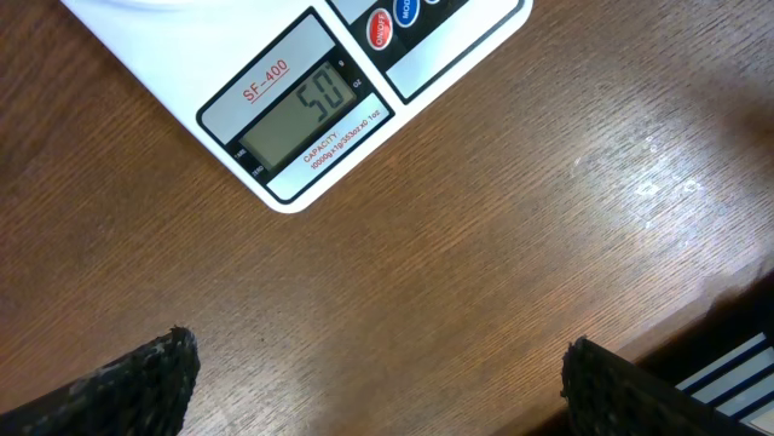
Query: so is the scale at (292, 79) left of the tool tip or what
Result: Yes.
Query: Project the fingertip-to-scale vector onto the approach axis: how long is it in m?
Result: 0.105 meters forward.
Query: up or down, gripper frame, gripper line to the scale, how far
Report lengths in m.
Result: Target offset 0.052 meters up.
